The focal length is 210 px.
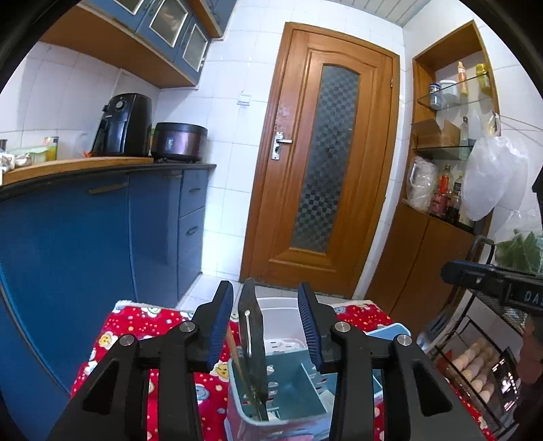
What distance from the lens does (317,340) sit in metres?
0.074

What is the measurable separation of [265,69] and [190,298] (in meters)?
1.544

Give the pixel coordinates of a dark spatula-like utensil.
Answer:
[252, 326]

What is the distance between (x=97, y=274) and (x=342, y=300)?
151.5 cm

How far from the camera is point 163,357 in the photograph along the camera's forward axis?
5.8cm

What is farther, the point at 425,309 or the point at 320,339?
the point at 425,309

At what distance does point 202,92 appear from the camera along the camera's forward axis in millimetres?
1112

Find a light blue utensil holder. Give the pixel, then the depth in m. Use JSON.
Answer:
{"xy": [292, 384], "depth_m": 0.162}

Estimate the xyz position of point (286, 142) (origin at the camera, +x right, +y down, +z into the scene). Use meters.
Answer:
(0.113, -0.546, 1.186)

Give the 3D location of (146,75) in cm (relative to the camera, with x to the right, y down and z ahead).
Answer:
(-71.6, -92.8, 82.2)

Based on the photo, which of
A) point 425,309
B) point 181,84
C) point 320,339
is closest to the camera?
point 320,339

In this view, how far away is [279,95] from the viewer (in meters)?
1.104

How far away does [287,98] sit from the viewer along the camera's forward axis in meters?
1.109

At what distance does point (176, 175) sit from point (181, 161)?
20.1 centimetres

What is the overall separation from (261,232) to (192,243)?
0.446 meters

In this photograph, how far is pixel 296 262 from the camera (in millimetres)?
1430

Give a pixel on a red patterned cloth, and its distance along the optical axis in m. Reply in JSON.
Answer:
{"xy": [135, 326], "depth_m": 0.271}

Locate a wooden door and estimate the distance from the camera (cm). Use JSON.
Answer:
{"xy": [325, 152], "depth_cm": 120.8}

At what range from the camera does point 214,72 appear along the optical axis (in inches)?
41.84

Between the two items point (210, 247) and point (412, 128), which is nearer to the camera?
point (412, 128)

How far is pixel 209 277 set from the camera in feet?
4.805
